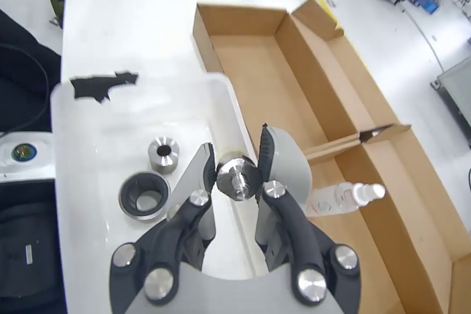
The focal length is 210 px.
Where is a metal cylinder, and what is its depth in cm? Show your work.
Position in the image: (163, 149)
Edge pixels: (148, 155), (178, 155)
Size in the image = 178 − 148 = 30 px
True size ≈ 3.5 cm
Distance = focal length × true size / size in the image = 210 × 3.5 / 30 = 24.5 cm
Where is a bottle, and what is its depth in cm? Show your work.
Position in the image: (343, 198)
Edge pixels: (340, 183), (348, 212)
Size in the image = √((348 − 340)² + (212 − 183)²) = 30 px
True size ≈ 3.7 cm
Distance = focal length × true size / size in the image = 210 × 3.7 / 30 = 25.9 cm
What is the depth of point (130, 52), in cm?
36.1
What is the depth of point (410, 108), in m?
1.77
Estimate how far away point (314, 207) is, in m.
0.30
